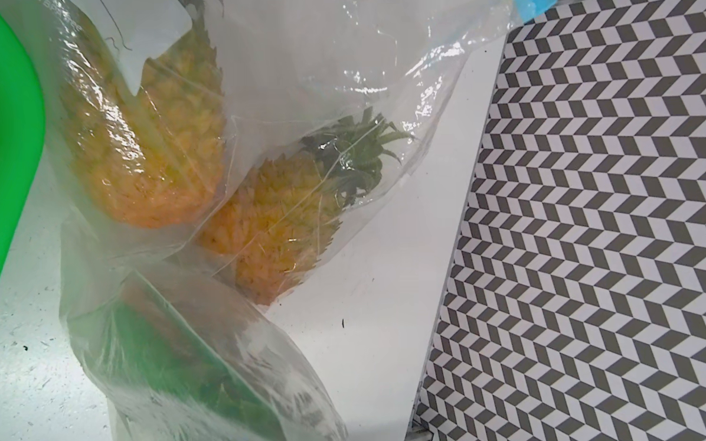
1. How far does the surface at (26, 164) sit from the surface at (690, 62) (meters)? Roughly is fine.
~0.70 meters
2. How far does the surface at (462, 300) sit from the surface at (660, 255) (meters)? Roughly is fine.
~0.29 meters
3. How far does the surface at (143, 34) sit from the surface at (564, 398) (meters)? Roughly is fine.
~0.65 meters
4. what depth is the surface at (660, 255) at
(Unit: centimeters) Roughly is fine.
~52 centimeters
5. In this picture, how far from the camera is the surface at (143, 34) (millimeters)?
~169 millimeters
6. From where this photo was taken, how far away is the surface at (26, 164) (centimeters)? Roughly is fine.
~19 centimeters
